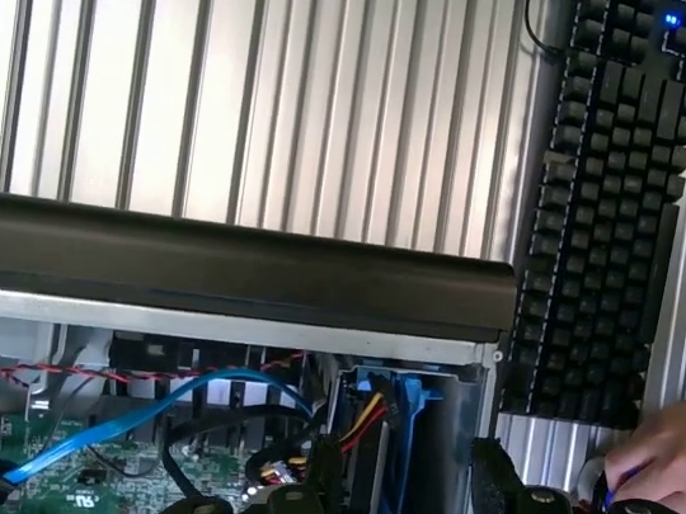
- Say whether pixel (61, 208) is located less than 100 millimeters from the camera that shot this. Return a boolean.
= False
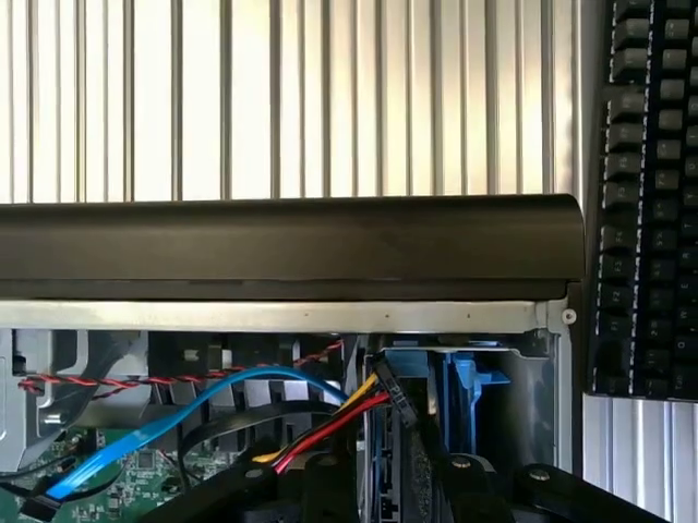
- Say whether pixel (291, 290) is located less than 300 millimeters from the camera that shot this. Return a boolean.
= True
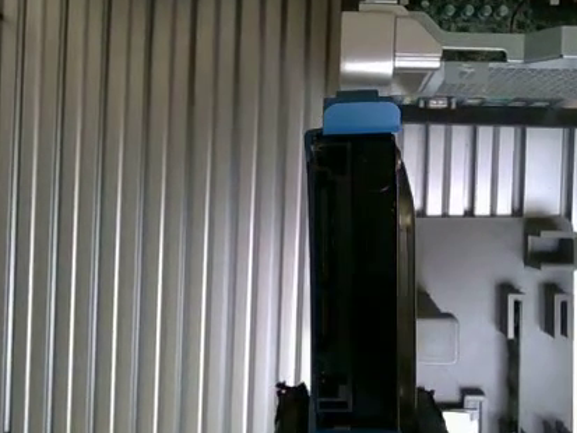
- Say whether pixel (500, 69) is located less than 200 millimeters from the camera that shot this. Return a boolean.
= False
